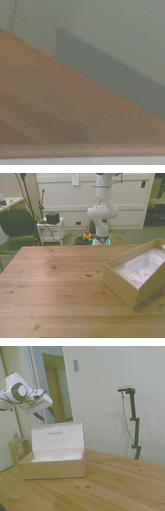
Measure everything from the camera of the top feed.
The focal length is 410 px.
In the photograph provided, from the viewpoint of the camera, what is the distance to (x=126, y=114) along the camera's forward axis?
0.604 meters

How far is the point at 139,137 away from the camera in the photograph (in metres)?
0.590

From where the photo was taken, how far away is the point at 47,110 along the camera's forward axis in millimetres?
574

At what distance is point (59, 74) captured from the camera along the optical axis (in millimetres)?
611

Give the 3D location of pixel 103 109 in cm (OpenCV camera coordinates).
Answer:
(3.2, 3.9, 59.9)

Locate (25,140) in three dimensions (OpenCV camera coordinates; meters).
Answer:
(-0.075, 0.076, 0.542)

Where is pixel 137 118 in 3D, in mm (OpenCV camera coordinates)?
(81, 53, 606)

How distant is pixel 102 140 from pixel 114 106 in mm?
60

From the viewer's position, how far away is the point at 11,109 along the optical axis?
0.561 meters

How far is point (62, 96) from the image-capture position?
1.944 feet

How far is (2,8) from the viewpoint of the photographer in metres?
1.035

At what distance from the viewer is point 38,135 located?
1.809 feet

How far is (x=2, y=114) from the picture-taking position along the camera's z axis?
21.80 inches

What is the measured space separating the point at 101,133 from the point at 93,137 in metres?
0.014
